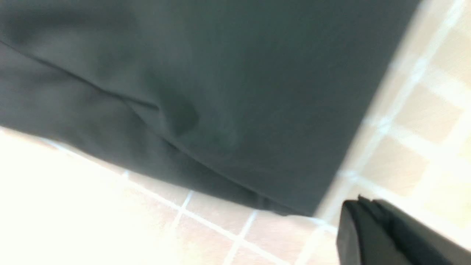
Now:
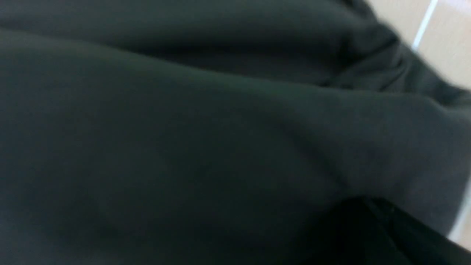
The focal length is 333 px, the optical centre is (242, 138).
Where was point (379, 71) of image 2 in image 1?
out of view
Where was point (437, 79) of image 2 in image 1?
out of view
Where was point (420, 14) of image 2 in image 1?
out of view
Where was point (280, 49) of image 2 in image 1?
out of view
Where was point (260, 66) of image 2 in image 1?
out of view
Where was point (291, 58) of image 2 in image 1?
out of view
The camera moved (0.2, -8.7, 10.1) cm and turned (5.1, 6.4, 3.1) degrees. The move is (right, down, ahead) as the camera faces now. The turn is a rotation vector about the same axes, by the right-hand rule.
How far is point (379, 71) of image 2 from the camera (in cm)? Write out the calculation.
In image 1: out of view, so can't triangulate
Depth ≈ 14.4 cm
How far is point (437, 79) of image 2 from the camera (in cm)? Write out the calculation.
In image 1: out of view, so can't triangulate
Depth ≈ 14.7 cm
